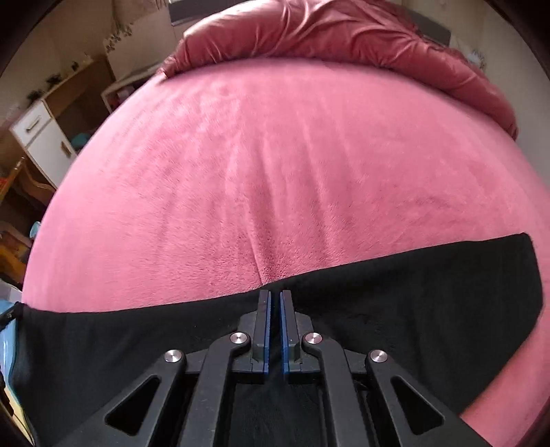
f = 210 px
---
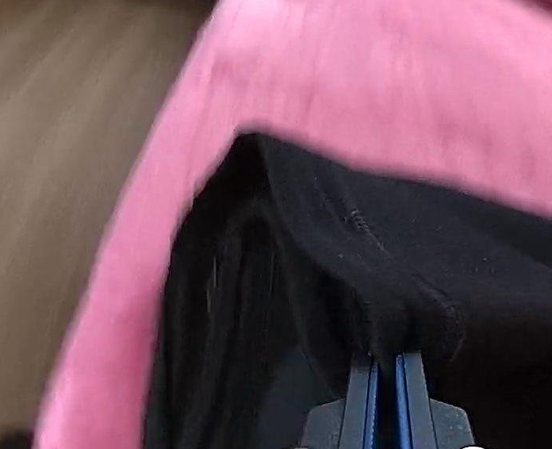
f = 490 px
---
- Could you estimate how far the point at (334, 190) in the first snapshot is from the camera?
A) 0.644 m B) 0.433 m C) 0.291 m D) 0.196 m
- D)
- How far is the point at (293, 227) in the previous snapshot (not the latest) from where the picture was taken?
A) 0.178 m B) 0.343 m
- A)
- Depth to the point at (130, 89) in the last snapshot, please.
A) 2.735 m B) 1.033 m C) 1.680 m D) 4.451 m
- B)
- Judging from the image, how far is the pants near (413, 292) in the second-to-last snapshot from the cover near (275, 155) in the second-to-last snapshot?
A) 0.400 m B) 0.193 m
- B)
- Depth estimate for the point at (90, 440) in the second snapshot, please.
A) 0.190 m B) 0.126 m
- A)
